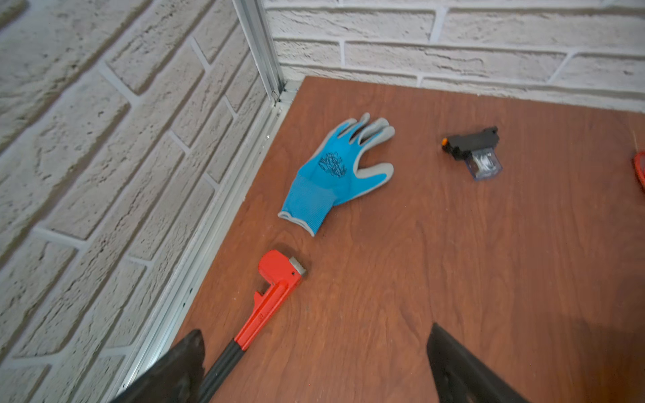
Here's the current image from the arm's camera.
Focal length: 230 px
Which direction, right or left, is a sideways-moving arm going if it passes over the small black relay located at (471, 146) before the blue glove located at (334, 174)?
left
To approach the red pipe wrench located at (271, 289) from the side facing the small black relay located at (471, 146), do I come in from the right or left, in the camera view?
right
